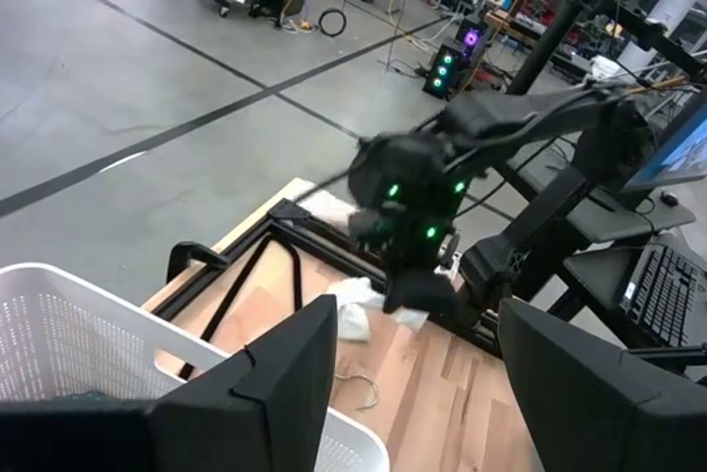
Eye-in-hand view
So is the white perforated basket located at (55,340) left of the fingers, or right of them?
For the white perforated basket, it's left.
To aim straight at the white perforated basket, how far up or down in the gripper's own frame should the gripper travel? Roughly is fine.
I'd say 17 centimetres down.
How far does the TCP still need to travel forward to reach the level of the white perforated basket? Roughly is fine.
About 24 centimetres along the axis.
